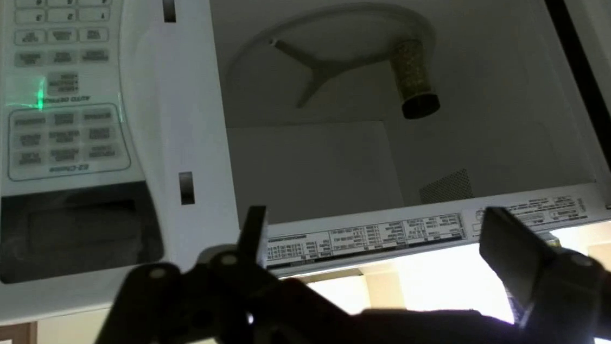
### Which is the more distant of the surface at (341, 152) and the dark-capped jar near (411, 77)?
surface at (341, 152)

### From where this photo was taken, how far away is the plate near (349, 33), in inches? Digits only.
18.5

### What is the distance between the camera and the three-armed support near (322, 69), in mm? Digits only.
539

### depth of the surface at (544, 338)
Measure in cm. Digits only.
7.7

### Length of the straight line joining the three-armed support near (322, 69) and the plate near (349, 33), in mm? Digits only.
78

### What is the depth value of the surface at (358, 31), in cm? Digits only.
46.9

